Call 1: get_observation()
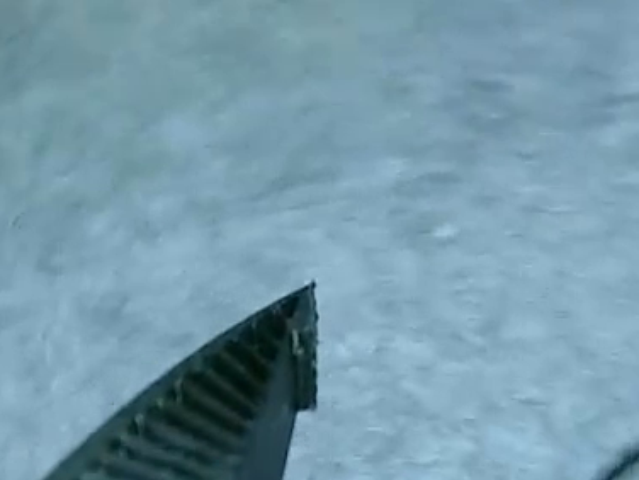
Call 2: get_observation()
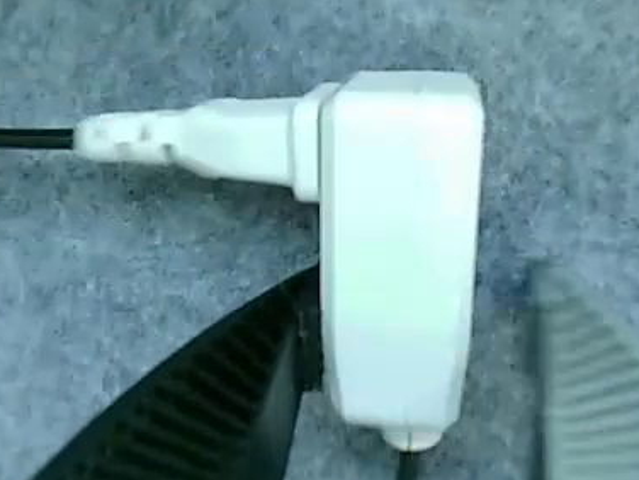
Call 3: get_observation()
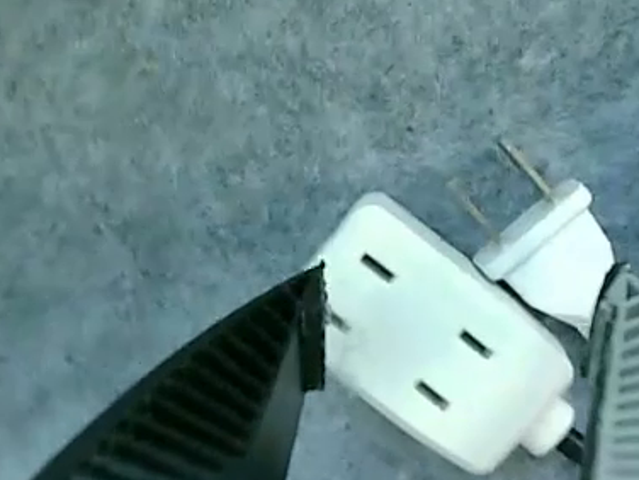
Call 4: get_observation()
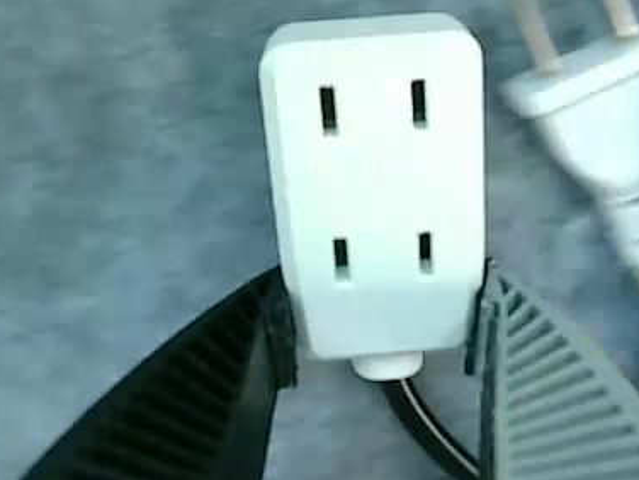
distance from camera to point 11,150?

14.0 cm

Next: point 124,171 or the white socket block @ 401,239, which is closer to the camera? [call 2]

the white socket block @ 401,239

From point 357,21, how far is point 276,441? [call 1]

14.1 cm

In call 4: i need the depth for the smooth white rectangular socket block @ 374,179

11.7 cm

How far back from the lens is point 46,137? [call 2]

12.7 cm

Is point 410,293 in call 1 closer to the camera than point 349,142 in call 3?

nope

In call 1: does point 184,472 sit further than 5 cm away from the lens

yep

